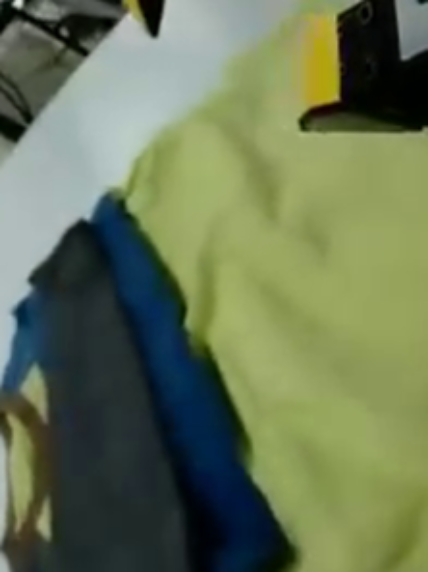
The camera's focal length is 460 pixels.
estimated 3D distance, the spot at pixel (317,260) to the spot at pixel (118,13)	70.9 inches.
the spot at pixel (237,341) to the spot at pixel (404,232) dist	3.9 inches.
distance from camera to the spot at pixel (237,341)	9.1 inches.
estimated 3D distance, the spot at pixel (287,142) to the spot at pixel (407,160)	3.0 inches.
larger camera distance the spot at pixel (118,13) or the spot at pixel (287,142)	The spot at pixel (118,13).
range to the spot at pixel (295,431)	7.3 inches.
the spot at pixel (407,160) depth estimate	8.3 inches.
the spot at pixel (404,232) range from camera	7.8 inches.
